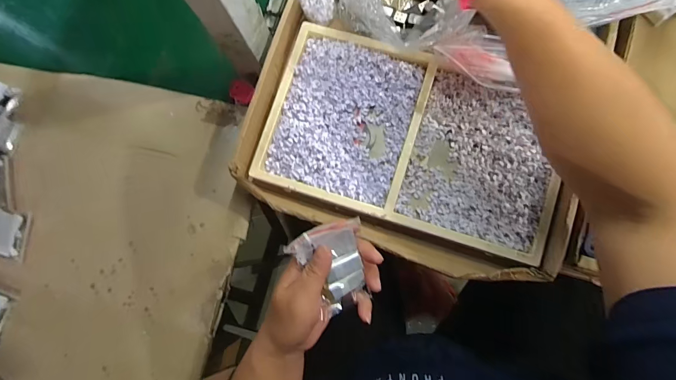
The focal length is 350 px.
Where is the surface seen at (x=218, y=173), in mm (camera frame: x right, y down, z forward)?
(-149, -21, 430)

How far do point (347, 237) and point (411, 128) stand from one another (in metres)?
0.157

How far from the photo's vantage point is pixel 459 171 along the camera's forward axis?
0.389 m

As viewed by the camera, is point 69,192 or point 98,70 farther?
point 98,70

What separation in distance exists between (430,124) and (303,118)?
146mm

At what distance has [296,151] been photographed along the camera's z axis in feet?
1.277

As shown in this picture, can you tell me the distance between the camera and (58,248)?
43.8cm

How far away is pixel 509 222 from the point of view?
368 millimetres

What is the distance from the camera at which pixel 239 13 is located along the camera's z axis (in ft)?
1.063

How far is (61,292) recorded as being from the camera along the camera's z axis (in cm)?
43.4

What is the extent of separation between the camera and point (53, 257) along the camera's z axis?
1.434 feet

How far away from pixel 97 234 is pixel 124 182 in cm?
7.3

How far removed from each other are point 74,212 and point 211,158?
189mm

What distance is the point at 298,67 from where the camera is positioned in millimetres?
405

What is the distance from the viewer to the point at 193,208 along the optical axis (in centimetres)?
43.0

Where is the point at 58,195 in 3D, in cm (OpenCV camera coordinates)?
(-35.9, 0.7, 44.4)

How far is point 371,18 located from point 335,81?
0.077 meters

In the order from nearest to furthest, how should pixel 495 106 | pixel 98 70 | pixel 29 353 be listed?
pixel 495 106
pixel 29 353
pixel 98 70

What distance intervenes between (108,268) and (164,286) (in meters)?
0.082

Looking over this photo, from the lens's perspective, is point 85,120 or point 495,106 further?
point 85,120

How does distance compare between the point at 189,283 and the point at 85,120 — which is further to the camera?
the point at 85,120

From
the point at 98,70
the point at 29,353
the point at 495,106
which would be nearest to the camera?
the point at 495,106

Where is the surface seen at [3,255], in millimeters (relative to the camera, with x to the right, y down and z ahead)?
(-424, 83, 438)
